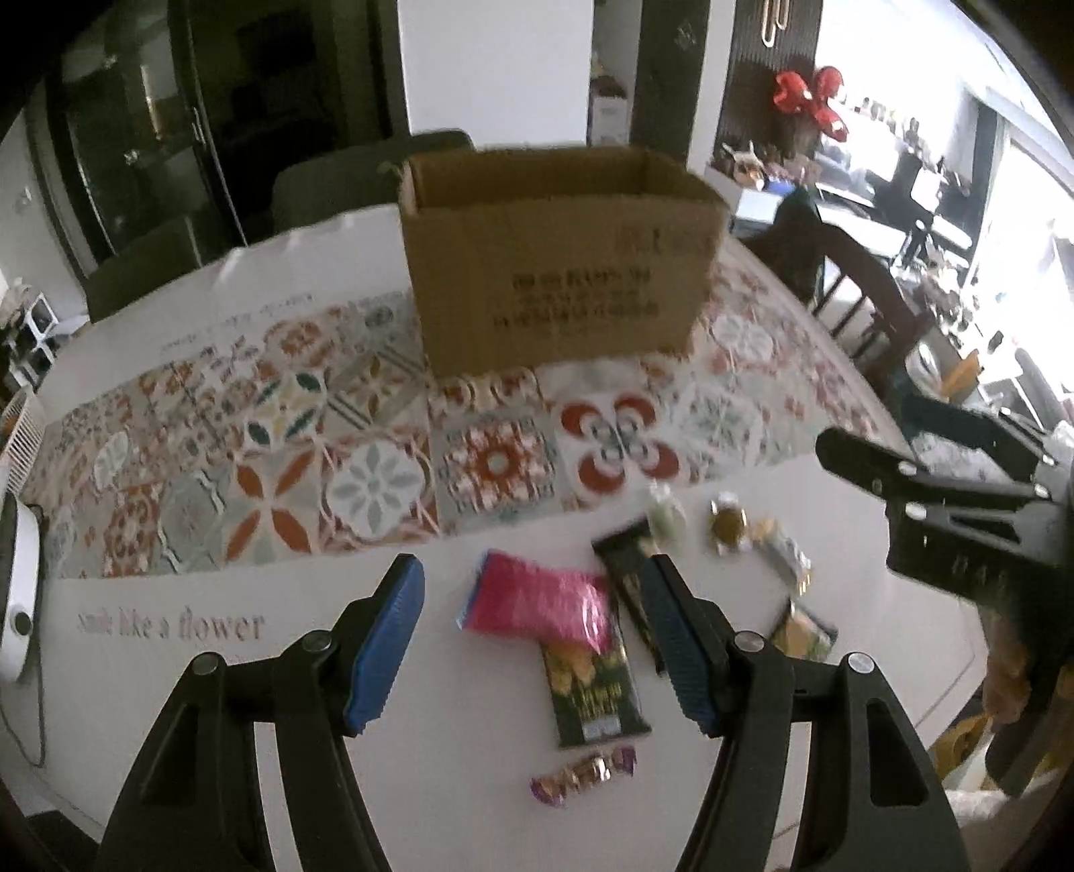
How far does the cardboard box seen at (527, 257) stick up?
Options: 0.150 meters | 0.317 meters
0.150 meters
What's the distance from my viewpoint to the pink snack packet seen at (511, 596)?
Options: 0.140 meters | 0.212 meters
0.212 meters
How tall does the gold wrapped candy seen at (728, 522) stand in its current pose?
0.015 meters
